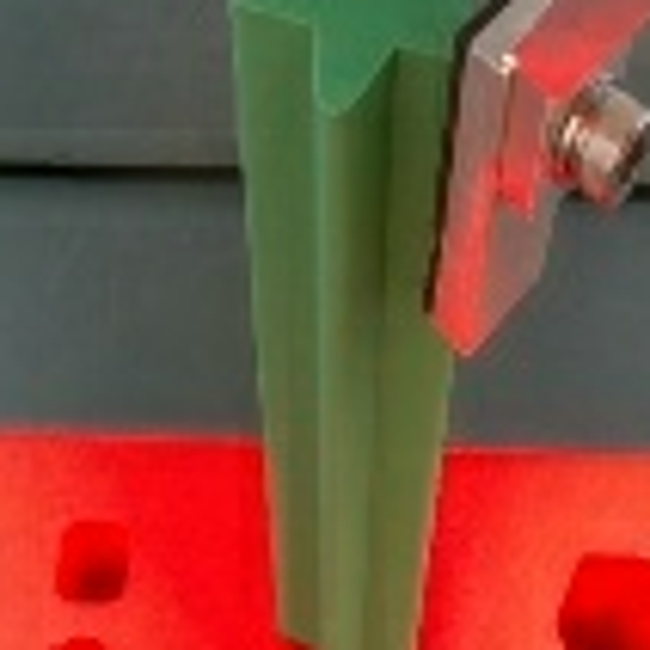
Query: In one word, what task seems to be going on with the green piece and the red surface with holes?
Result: Insertion
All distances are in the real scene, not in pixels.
Query: How far from pixel <309, 21> is pixel <646, 352>?
Result: About 262 millimeters.
Query: From this vantage point, how far off is pixel <438, 9>?
Result: About 130 millimeters.
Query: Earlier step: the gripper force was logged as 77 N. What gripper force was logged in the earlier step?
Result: The logged gripper force was 77 N.
Query: Check the photo: how much farther is pixel <223, 370> than the star peg @ <340, 334>?
Result: About 205 millimeters.
Query: Tell me how far it is between the star peg @ <340, 334> and pixel <9, 70>.
Result: About 280 millimeters.
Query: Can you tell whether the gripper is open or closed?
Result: I can't tell for sure, because only one finger is clearly in view.
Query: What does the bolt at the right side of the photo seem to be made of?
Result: Shiny metal
